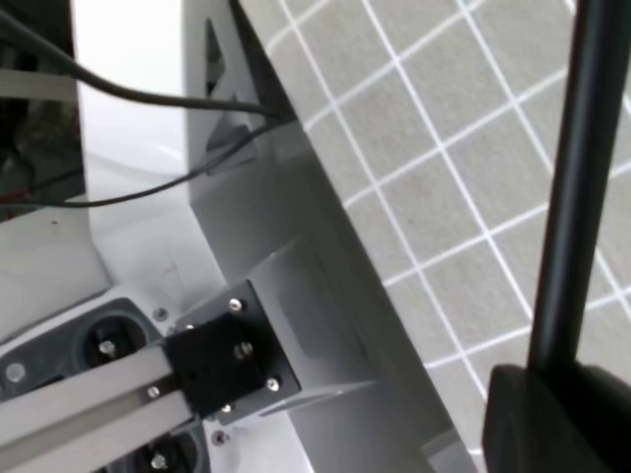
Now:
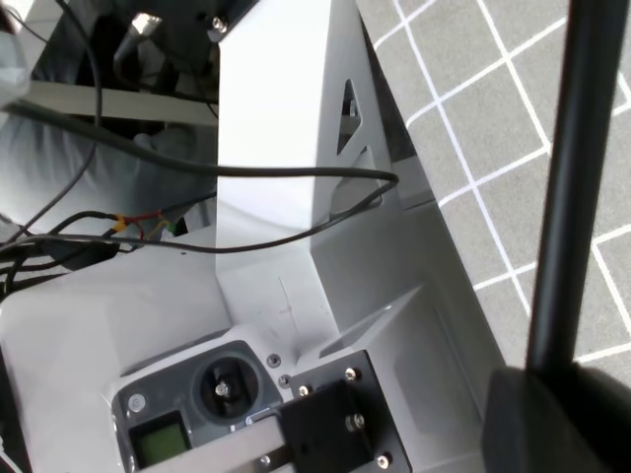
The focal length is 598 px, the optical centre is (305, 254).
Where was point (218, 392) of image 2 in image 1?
[103, 350]
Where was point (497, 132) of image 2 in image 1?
[351, 50]
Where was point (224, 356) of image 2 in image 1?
[106, 315]
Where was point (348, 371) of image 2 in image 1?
[232, 301]
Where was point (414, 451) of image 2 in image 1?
[302, 371]
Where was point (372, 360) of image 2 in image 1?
[255, 289]
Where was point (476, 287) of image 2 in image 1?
[345, 203]
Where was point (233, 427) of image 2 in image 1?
hidden
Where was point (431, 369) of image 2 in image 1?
[316, 304]
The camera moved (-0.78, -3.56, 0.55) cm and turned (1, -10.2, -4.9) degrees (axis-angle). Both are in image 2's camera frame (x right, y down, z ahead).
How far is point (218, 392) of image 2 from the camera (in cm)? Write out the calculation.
Same point in image 1: (103, 350)
Lens distortion: small
With the camera's turn undone = (103, 350) rotated by (-1, 10.2, 4.9) degrees = (208, 344)
Parallax in y = 344 − 392 = -48 px
Pixels from centre = 344 − 254 = 90 px
Depth = (focal length × move down − pixels from centre × move ahead) ÷ parallax = (598 × (-3.56) − 90 × 0.55) ÷ (-48) = (-2128.88 − 49.5) ÷ (-48) = -2178.38 ÷ (-48) = 45.4 cm
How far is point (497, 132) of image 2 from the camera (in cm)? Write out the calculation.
Same point in image 1: (351, 50)
Lens distortion: small
With the camera's turn undone = (351, 50) rotated by (-1, 10.2, 4.9) degrees = (478, 65)
Parallax in y = 65 − 132 = -67 px
Pixels from centre = 65 − 254 = -189 px
Depth = (focal length × move down − pixels from centre × move ahead) ÷ parallax = (598 × (-3.56) − (-189) × 0.55) ÷ (-67) = (-2128.88 − (-103.95)) ÷ (-67) = -2024.93 ÷ (-67) = 30.2 cm
